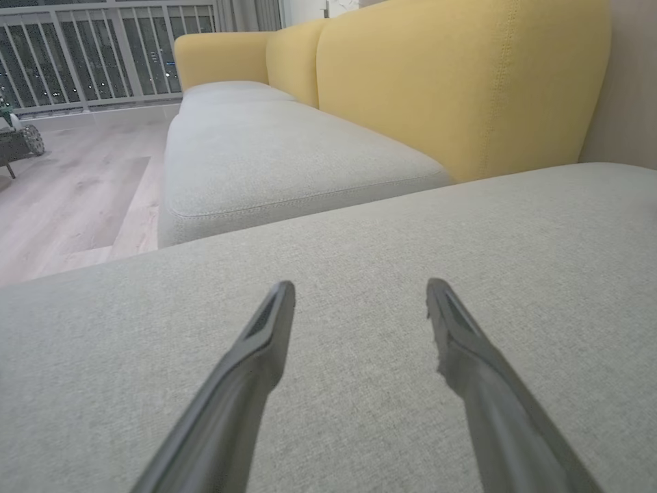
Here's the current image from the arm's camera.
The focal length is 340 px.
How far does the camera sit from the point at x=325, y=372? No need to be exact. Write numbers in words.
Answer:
Twenty centimetres
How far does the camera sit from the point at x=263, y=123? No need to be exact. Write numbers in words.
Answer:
Ninety-five centimetres
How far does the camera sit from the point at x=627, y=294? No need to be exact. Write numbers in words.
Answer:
Twenty-three centimetres
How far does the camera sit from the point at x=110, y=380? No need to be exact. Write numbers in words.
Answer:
Twenty-one centimetres
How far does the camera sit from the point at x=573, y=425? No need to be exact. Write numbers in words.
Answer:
Fifteen centimetres
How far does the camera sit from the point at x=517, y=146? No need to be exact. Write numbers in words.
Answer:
Sixty-six centimetres
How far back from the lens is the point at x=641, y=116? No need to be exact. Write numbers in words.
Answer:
Sixty-one centimetres
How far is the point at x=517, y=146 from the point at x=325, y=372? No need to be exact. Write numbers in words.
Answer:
Sixty-six centimetres
